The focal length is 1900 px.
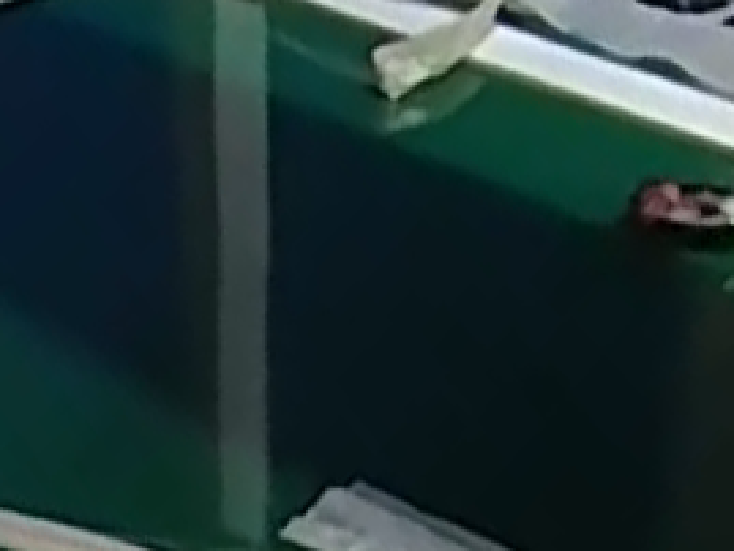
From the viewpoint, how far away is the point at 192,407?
117.4cm

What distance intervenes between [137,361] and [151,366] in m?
0.011

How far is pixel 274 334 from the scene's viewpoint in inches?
45.08

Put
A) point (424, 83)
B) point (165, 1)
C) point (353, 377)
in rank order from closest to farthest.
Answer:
point (424, 83), point (165, 1), point (353, 377)

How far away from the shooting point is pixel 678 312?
1.248 m

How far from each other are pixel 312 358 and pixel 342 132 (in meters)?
0.160

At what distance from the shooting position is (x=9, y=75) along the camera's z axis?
1067mm

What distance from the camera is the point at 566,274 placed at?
1.211 meters

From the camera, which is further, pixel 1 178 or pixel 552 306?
pixel 552 306

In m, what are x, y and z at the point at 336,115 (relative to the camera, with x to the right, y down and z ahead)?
(-0.017, -0.089, 1.064)

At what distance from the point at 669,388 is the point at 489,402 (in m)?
0.122

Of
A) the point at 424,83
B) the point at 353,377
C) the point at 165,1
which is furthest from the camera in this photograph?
the point at 353,377

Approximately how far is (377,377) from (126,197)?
0.211 metres

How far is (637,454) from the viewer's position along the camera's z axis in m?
1.311

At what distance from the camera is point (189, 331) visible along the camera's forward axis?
1.135 m

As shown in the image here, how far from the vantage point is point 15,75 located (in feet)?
3.507

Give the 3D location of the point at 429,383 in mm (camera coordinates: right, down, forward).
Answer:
(40, 69, 1226)

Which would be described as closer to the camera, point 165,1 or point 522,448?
point 165,1

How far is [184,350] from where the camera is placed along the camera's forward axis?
3.745ft

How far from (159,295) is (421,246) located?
160 mm

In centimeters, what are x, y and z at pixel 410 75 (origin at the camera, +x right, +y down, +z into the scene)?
(2.0, -9.1, 86.8)

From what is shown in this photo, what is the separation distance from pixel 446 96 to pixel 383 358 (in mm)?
333

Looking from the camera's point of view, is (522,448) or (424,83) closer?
(424,83)
